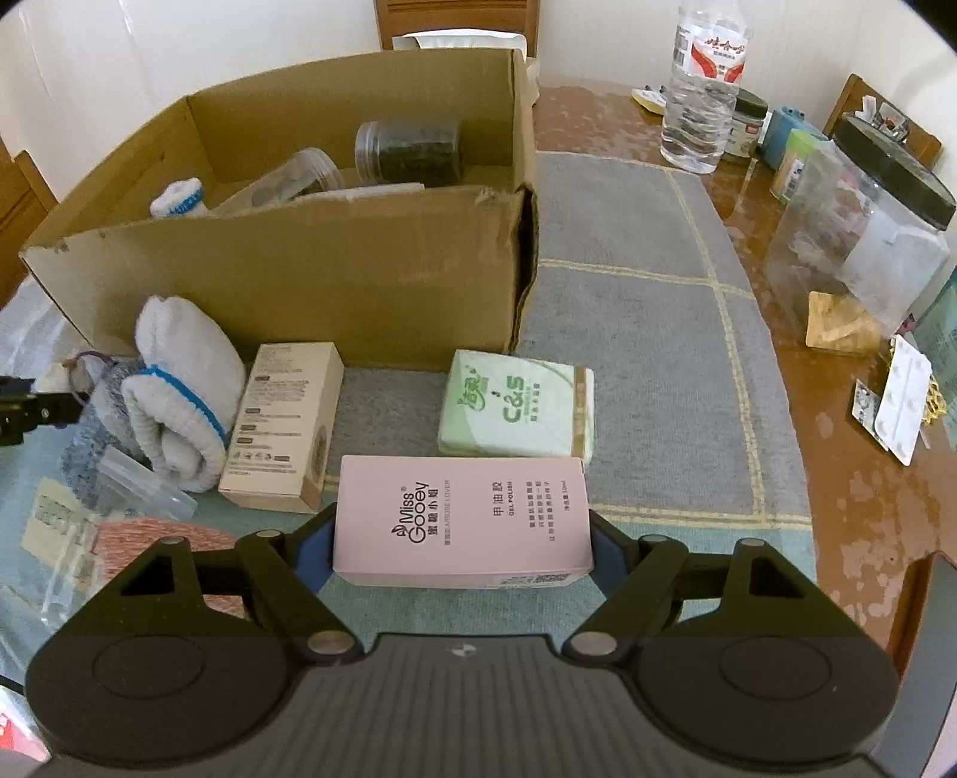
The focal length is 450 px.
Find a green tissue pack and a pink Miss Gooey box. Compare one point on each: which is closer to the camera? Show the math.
Green tissue pack: pixel (518, 407), depth ≈ 18.1 cm
Pink Miss Gooey box: pixel (461, 518), depth ≈ 11.5 cm
Compare the depths: 11.5 < 18.1
Answer: pink Miss Gooey box
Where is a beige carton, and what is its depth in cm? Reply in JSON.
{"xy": [285, 425], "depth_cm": 17.8}
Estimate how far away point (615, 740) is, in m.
0.036
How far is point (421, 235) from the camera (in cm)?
14.1
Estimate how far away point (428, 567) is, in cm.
10.8
